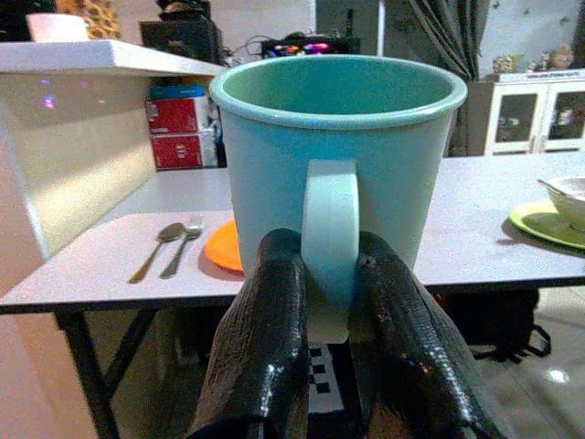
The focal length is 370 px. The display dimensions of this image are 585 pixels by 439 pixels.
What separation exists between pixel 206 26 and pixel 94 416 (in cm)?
114.1

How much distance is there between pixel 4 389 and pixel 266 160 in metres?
0.919

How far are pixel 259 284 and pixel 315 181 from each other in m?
0.028

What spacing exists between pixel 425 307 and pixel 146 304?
1.481ft

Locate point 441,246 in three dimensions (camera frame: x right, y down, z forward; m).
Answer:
(0.224, 0.047, 0.560)

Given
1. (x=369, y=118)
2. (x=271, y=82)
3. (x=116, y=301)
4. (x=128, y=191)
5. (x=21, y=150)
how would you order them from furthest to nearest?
(x=128, y=191), (x=21, y=150), (x=116, y=301), (x=271, y=82), (x=369, y=118)

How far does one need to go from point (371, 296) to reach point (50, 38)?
0.684m

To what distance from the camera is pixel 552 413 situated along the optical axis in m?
1.020

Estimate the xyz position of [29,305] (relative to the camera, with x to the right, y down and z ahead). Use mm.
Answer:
(-329, 112, 456)

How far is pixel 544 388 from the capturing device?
109.8 centimetres

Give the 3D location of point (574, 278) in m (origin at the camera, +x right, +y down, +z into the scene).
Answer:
(0.351, 0.079, 0.459)

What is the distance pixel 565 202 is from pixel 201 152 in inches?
36.30

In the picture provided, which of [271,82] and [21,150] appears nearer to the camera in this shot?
[271,82]

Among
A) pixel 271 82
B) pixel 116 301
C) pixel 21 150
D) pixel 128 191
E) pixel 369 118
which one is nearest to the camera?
pixel 369 118

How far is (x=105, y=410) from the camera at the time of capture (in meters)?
0.589

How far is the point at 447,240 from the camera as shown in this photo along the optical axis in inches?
22.62

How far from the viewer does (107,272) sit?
52.0 centimetres

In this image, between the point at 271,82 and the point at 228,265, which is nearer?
the point at 271,82

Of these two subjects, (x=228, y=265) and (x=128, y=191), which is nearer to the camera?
(x=228, y=265)

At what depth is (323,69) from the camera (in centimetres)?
15.1

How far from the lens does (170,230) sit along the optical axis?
2.067ft

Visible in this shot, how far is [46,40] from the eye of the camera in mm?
558

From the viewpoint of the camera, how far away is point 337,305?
0.084 meters
